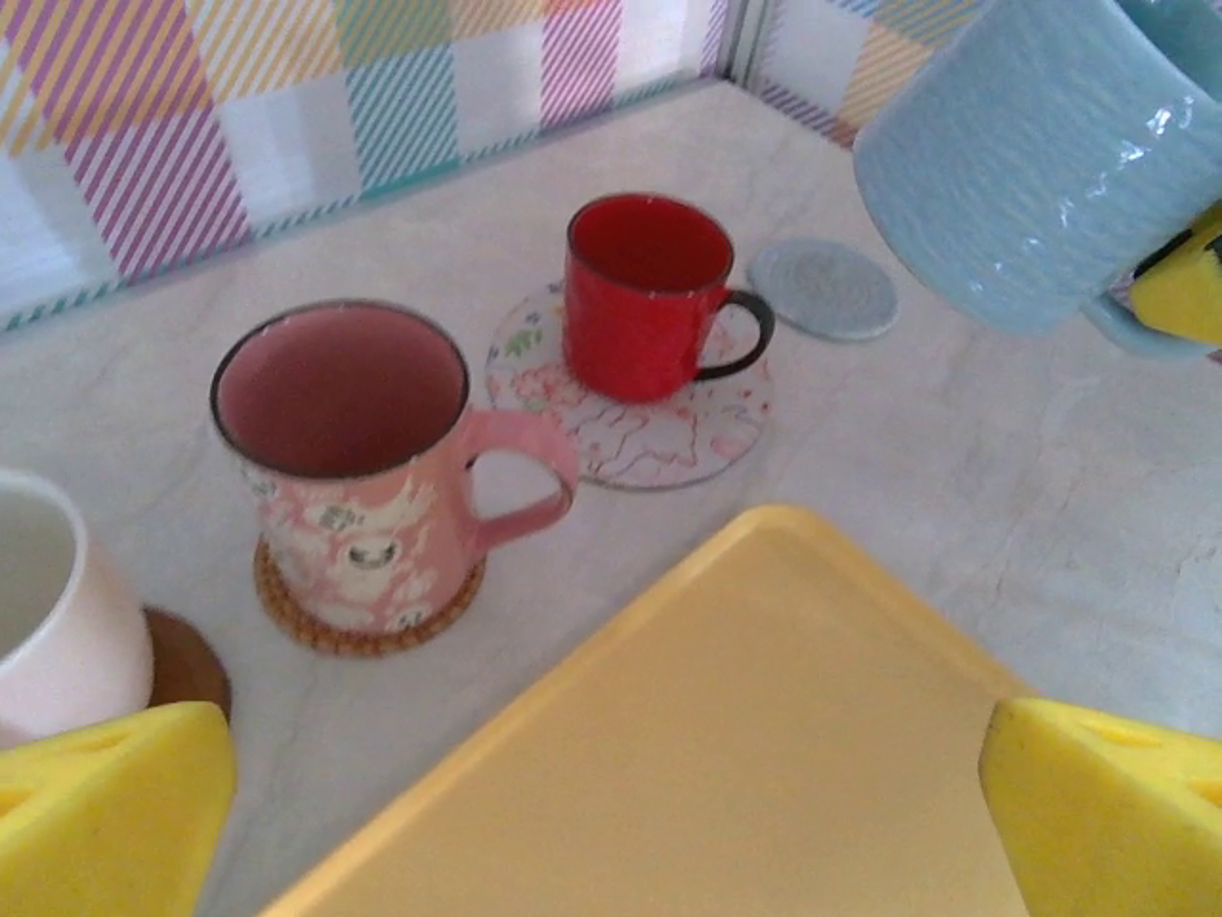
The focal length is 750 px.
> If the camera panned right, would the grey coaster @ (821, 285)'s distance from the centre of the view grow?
No
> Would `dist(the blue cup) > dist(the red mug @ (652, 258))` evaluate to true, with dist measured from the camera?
No
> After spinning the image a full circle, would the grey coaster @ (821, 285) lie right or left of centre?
Right
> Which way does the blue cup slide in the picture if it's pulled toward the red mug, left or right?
Left
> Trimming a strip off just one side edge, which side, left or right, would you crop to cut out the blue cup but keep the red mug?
Right
